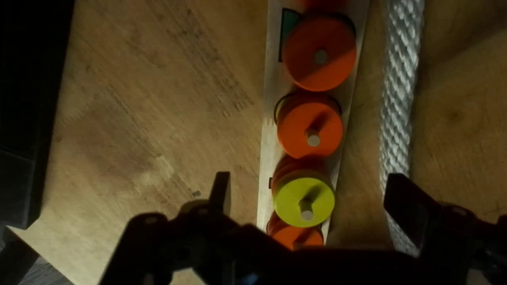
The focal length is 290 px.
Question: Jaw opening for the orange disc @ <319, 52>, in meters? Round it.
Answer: 0.04 m

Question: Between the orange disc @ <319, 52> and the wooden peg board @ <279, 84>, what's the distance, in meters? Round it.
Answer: 0.03 m

